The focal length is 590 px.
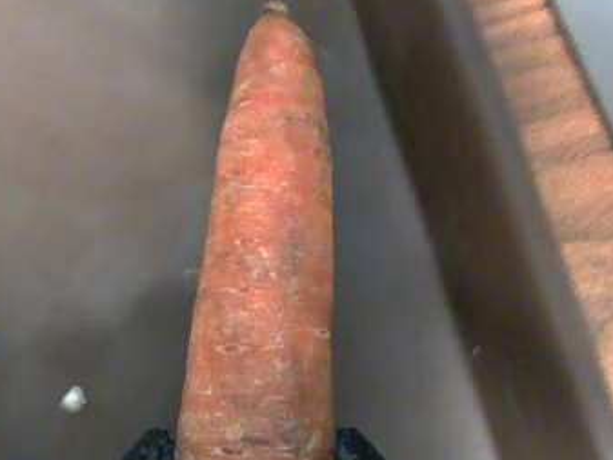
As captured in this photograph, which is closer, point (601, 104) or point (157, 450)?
point (157, 450)

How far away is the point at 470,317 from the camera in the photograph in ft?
0.340

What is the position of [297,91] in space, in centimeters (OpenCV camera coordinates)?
(-0.2, -2.3, 10.0)

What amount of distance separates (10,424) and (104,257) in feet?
0.106

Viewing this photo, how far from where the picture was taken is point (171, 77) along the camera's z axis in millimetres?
107

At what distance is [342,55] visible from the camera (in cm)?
11.1

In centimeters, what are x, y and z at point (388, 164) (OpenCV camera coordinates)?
(1.4, -1.2, 10.8)

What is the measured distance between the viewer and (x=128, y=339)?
0.321 feet

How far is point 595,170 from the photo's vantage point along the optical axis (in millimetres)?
114

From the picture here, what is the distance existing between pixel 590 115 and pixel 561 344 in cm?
4.7

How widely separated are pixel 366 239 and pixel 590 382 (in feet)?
0.134

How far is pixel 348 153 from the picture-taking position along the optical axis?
108 millimetres

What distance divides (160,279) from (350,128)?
43 millimetres

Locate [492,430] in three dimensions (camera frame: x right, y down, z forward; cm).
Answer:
(3.0, 3.3, 10.0)

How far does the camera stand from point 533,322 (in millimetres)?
96

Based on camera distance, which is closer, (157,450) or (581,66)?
(157,450)

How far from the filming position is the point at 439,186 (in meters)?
0.106

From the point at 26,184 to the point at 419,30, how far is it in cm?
7.6

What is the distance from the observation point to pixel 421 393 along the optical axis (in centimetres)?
10.1

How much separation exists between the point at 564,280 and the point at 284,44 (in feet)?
0.196
